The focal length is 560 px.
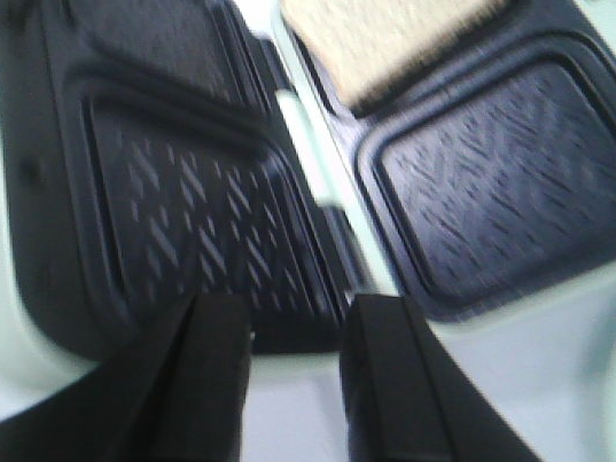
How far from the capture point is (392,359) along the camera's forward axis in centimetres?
9.6

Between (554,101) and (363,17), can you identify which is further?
(363,17)

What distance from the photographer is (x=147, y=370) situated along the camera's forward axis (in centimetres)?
8.4

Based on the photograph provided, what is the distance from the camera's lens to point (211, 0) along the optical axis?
319 millimetres

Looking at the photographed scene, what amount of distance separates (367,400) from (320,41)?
0.26 meters

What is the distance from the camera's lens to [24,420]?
71mm

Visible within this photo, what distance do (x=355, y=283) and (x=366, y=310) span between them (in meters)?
0.17

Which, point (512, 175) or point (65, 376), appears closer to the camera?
point (65, 376)

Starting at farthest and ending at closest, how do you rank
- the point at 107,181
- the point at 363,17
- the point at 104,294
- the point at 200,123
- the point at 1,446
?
the point at 363,17, the point at 200,123, the point at 107,181, the point at 104,294, the point at 1,446

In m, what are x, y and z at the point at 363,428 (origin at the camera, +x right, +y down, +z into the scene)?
(0.008, 0.030, 0.088)

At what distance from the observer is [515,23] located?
0.29 metres

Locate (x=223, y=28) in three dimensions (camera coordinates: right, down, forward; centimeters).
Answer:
(-4.8, -11.4, 31.3)

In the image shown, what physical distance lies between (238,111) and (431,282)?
0.416 feet

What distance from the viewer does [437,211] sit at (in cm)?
28.8

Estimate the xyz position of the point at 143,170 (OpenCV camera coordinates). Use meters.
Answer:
(-0.060, -0.022, 0.206)

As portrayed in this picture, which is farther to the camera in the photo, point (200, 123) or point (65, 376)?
point (200, 123)

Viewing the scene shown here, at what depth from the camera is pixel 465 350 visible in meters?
0.32

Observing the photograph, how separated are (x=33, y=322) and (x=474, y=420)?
0.365ft

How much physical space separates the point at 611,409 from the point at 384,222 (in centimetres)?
13.5

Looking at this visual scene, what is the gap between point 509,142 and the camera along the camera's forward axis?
11.02 inches

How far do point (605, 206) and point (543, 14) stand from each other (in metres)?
0.10

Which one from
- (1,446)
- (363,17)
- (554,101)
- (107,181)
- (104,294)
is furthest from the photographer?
(363,17)

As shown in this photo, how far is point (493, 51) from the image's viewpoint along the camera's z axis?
0.953 ft
